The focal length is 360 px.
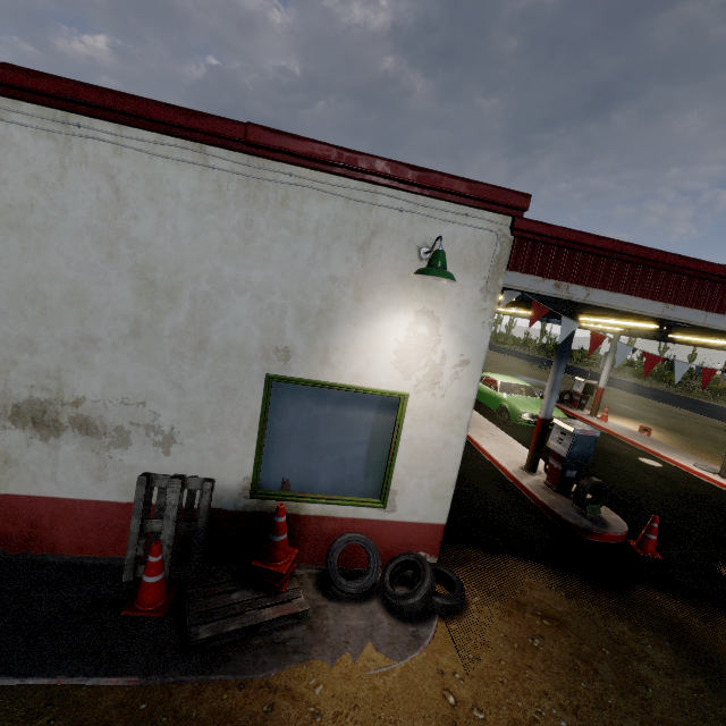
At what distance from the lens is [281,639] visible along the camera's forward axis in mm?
3768

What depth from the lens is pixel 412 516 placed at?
15.9ft

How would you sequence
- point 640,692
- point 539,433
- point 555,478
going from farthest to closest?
point 539,433 → point 555,478 → point 640,692

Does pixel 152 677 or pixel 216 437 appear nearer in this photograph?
pixel 152 677

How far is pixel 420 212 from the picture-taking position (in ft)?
13.4

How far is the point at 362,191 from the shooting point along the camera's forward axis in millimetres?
3955

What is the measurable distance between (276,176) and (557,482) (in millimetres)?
8020

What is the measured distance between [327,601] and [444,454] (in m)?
2.26

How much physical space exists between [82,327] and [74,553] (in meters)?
2.70

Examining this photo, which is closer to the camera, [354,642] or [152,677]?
[152,677]

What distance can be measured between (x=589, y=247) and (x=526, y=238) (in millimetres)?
820

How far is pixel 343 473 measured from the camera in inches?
183

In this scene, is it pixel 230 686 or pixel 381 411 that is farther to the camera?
pixel 381 411

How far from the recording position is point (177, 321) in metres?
3.94

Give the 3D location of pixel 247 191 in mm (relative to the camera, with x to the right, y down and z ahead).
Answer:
(-1202, -1795, 3791)

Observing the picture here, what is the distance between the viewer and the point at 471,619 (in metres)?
4.45

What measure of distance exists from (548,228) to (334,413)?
3.36 metres

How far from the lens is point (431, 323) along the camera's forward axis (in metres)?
4.37

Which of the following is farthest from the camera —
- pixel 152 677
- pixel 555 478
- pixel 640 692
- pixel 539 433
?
pixel 539 433

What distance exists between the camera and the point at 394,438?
15.1 feet

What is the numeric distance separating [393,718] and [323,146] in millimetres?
5446

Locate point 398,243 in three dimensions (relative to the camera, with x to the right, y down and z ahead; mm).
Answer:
(406, -1359, 4121)

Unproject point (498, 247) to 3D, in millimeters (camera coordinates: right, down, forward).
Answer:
(1606, -1364, 4301)
